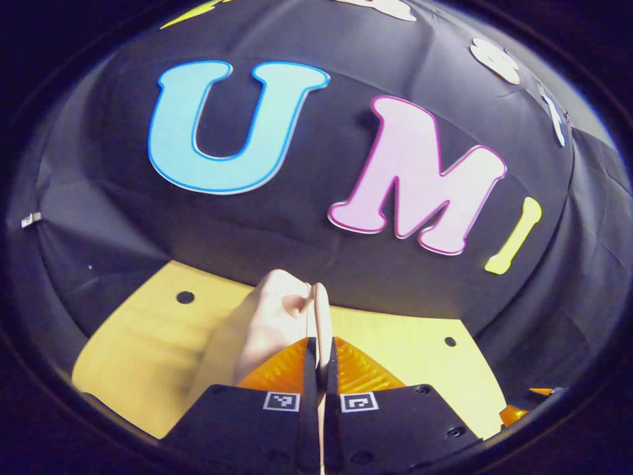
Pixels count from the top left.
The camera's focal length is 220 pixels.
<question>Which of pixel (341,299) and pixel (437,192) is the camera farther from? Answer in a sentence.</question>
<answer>Depth comparison of pixel (341,299) and pixel (437,192): the farther is pixel (341,299).</answer>
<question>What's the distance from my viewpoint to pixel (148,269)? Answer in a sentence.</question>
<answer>From the viewpoint of this photo, pixel (148,269) is 50.1 centimetres away.</answer>
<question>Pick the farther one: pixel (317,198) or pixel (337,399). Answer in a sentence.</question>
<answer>Of the pair pixel (317,198) and pixel (337,399), the one farther out is pixel (317,198).</answer>
